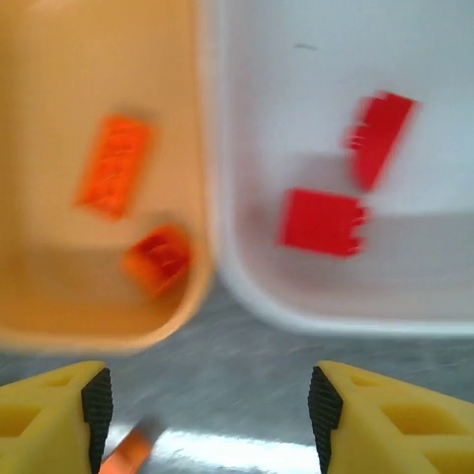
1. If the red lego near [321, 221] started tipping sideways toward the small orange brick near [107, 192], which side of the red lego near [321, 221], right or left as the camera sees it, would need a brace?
left
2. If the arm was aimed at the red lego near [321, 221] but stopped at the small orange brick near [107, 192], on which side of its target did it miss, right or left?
left
